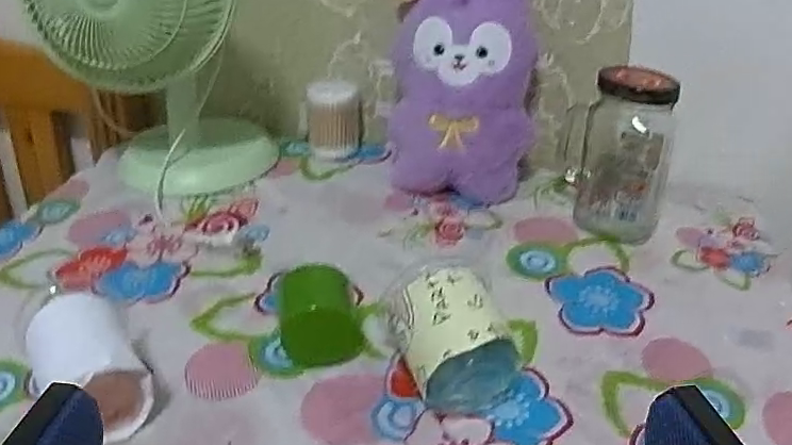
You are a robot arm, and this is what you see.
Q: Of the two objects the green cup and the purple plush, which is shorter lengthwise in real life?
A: the green cup
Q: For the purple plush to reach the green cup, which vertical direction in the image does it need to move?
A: down
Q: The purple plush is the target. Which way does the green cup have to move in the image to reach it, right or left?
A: right
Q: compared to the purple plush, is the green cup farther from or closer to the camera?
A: closer
